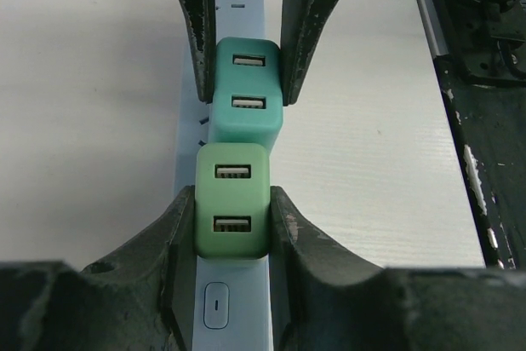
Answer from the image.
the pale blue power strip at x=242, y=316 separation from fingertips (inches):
2.0
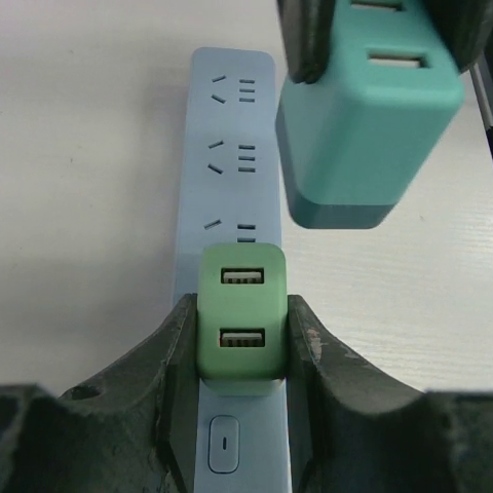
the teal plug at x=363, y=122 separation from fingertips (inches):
3.2
